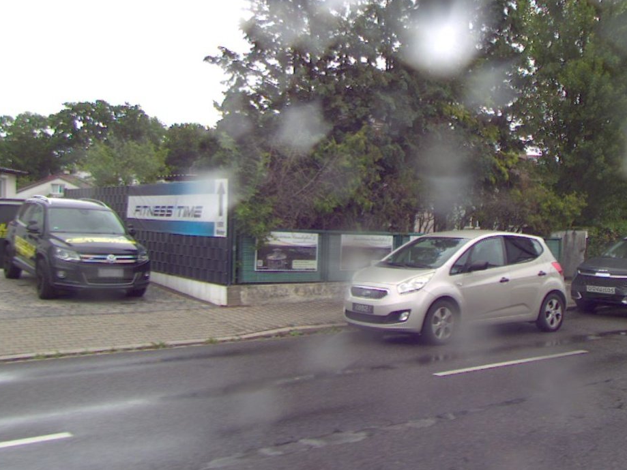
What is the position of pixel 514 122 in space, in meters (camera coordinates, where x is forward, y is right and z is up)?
(20.72, 6.24, 3.36)

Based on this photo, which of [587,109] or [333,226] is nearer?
[333,226]

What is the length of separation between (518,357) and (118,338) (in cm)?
513

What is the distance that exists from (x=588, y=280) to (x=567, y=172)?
29.1 ft

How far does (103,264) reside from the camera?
11442 mm

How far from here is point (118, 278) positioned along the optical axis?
11.6m

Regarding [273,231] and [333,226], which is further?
[333,226]

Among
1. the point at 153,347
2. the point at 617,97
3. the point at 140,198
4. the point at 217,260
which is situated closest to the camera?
the point at 153,347

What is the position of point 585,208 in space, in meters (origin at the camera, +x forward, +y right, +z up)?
(20.06, 8.24, 0.77)

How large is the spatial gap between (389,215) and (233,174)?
3.68 meters

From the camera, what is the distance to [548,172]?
18.2 metres

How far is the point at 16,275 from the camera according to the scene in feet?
44.0

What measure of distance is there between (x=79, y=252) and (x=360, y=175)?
19.6 feet

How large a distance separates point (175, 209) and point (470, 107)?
7.67 metres

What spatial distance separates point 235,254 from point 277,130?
14.8 ft

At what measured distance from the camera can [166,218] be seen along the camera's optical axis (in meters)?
14.0

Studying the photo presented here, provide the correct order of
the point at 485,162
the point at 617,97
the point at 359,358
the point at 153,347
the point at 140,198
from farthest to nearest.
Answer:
the point at 617,97 → the point at 485,162 → the point at 140,198 → the point at 359,358 → the point at 153,347

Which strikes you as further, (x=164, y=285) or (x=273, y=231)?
(x=164, y=285)

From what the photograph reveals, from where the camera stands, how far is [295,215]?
1304 centimetres

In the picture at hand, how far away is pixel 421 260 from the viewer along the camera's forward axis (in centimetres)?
953

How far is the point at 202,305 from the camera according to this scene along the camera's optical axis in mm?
11600

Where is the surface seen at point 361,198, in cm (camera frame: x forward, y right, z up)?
(1323, 94, 69)

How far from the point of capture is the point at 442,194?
15.4 metres
